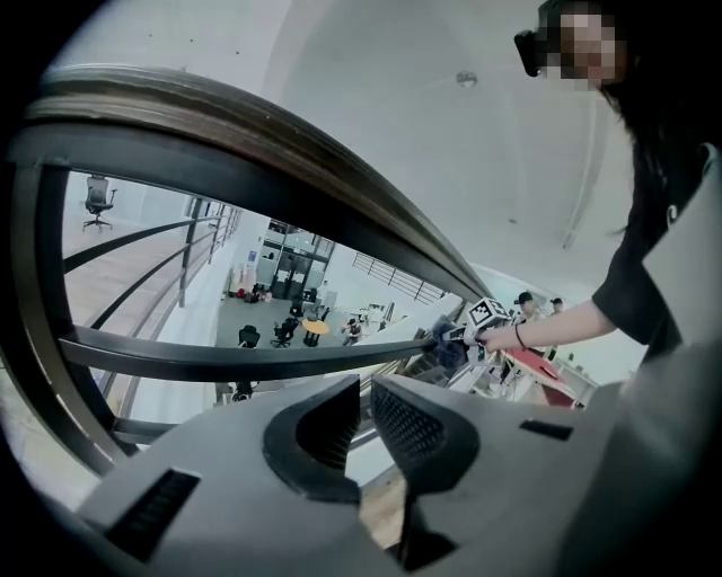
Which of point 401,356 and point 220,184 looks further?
point 401,356

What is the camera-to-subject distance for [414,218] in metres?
0.206

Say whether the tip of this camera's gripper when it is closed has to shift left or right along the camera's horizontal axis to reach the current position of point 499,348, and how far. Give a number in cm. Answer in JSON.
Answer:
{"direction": "right", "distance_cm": 31.8}

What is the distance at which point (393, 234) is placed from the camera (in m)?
0.208

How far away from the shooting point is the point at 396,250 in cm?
23.0

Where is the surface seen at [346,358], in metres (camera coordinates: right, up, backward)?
(-0.028, -0.113, -0.267)

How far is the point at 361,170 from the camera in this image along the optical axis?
140mm

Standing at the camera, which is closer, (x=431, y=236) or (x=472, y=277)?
(x=431, y=236)

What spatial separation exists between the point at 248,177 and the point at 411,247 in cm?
20.9

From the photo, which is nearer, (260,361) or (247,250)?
(260,361)

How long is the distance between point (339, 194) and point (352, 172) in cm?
2.3

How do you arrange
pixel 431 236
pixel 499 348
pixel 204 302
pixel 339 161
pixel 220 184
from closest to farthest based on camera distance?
pixel 220 184
pixel 339 161
pixel 431 236
pixel 499 348
pixel 204 302

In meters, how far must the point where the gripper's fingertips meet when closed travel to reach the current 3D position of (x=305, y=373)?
0.156

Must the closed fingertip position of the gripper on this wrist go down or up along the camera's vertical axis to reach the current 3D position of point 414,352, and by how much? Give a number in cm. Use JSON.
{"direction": "down", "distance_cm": 10.6}

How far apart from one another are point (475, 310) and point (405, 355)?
0.215 metres

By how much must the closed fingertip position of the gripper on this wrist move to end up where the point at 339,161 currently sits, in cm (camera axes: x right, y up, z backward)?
(-2.9, 16.4, -1.6)

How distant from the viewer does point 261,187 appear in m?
0.111

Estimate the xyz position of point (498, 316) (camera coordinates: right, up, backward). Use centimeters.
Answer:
(31.6, -6.2, -34.1)

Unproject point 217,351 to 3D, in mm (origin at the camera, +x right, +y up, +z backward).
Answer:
(-174, -73, -160)

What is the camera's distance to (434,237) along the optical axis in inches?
9.77

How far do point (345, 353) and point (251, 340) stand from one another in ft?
14.858

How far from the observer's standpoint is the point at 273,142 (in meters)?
0.093

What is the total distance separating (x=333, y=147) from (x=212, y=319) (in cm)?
158.5

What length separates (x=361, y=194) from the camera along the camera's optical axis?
15.5 centimetres

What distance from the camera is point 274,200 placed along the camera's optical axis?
0.123 m

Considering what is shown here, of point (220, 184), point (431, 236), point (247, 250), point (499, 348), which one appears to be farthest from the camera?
point (247, 250)

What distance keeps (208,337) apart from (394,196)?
4.608 ft
